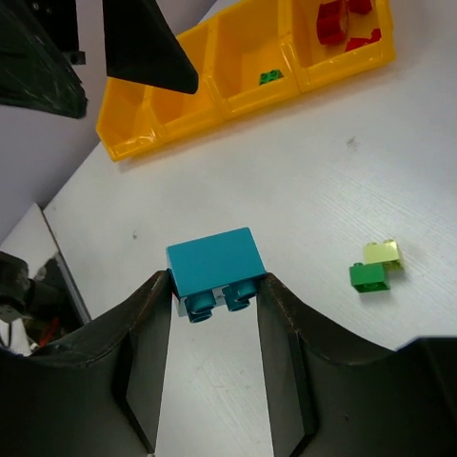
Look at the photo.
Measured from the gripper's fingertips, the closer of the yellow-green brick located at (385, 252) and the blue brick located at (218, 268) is the blue brick.
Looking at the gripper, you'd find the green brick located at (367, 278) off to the right in this shot.
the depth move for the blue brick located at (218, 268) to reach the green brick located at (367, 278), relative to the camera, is farther
